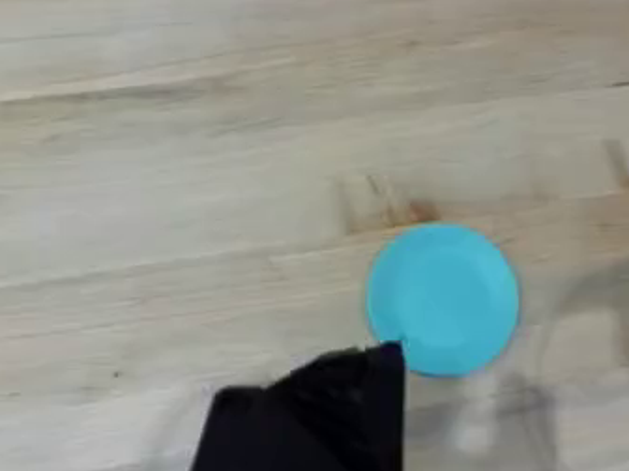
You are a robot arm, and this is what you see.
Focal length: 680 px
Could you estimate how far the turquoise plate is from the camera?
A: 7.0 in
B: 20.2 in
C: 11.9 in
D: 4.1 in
B
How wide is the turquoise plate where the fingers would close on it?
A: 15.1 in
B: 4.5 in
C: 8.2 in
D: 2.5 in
B
